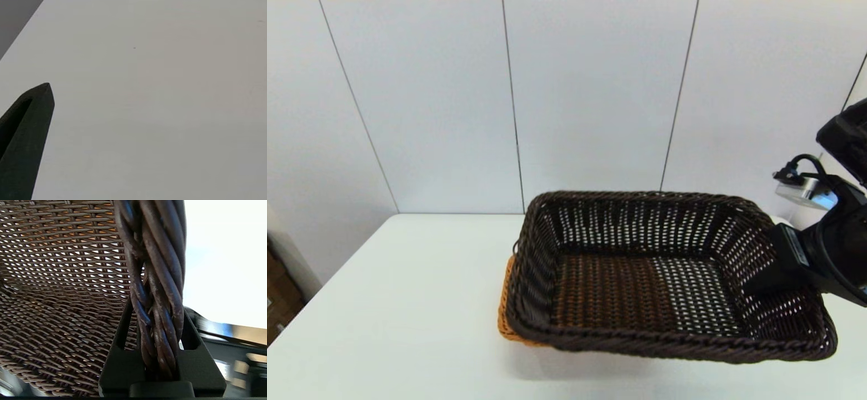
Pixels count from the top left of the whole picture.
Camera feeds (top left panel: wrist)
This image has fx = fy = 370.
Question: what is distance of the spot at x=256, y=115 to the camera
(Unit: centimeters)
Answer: 41.0cm

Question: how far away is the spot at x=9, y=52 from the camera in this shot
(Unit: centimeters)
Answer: 51.9cm

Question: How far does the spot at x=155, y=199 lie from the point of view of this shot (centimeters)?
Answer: 32.7cm

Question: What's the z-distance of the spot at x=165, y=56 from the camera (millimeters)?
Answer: 506mm

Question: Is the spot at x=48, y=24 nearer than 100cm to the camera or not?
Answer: Yes

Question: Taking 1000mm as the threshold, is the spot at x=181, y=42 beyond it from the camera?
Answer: No

